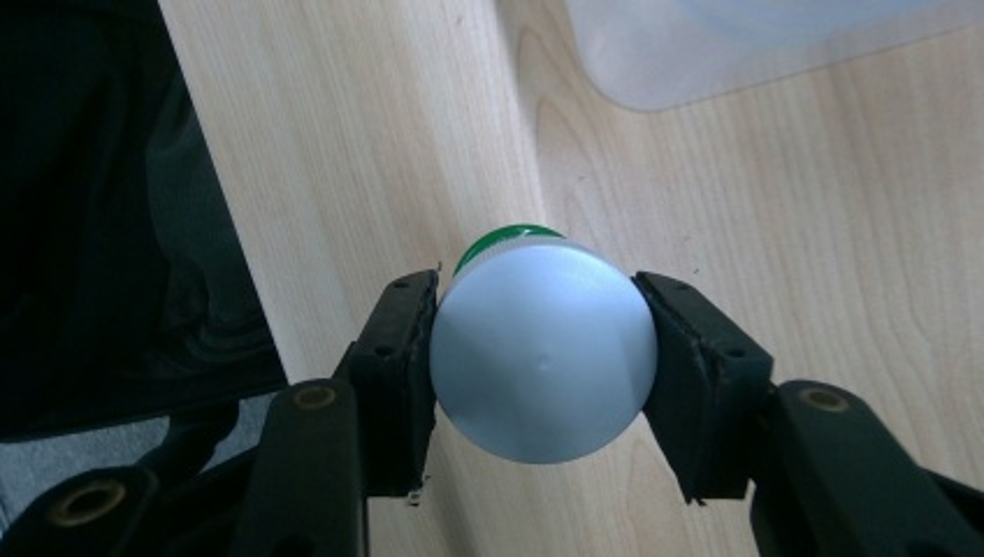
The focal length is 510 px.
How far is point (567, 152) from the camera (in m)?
0.202
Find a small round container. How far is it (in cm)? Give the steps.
Pixel: (544, 330)
Edge pixels: (441, 301), (645, 403)
Size in pixels = √((645 - 441)² + (403 - 301)²) = 228 px
Actual size ≈ 4.0 cm
Depth = focal length × actual size / size in pixels = 510 × 4.0 / 228 = 8.9 cm
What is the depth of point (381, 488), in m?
0.079
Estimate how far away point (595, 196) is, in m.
0.204
